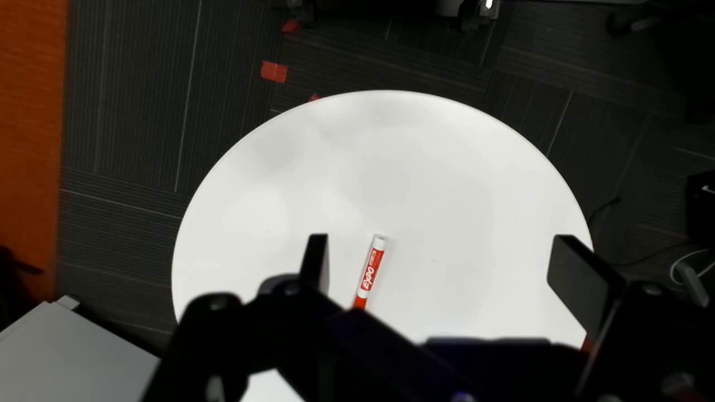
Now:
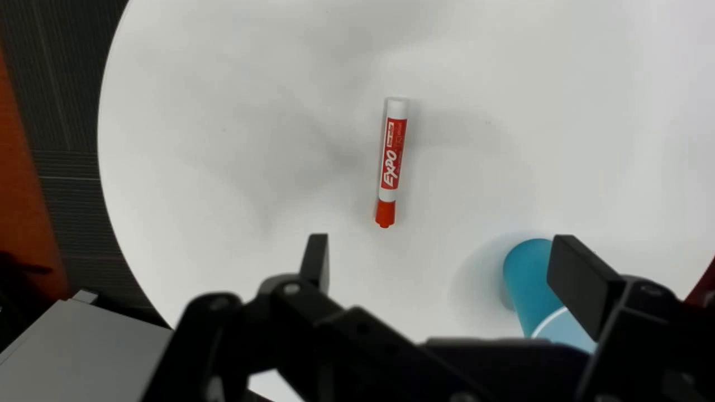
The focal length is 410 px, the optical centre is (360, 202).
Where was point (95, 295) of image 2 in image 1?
[77, 302]
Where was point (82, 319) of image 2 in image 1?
[63, 323]
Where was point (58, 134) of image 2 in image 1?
[90, 158]
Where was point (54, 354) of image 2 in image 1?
[31, 352]
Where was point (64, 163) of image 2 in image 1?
[87, 183]
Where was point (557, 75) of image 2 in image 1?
[479, 242]
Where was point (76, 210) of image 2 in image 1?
[84, 224]
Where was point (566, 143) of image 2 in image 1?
[480, 282]
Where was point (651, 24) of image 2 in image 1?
[536, 226]
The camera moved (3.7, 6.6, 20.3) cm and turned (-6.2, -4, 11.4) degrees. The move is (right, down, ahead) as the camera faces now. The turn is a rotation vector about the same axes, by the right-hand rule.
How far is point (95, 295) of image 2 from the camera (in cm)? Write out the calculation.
In image 1: (77, 302)
Lens distortion: small
With the camera's turn undone = (77, 302) rotated by (6.2, 4, -11.4) degrees = (143, 300)
Shift in x = 143 - 95 = 48 px
Pixels from centre = 143 - 360 = -217 px
Depth = (focal length · move right - pixels from centre · move ahead) / shift = (410 · 3.7 - (-217) · 20.3) / 48 = (1517 - (-4405.1)) / 48 = 5922.1 / 48 = 123.4 cm
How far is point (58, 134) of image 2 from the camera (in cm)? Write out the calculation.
In image 1: (90, 158)
Lens distortion: small
With the camera's turn undone = (90, 158) rotated by (6.2, 4, -11.4) degrees = (119, 166)
Shift in x = 119 - 58 = 61 px
Pixels from centre = 119 - 360 = -241 px
Depth = (focal length · move right - pixels from centre · move ahead) / shift = (410 · 3.7 - (-241) · 20.3) / 61 = (1517 - (-4892.3)) / 61 = 6409.3 / 61 = 105.1 cm
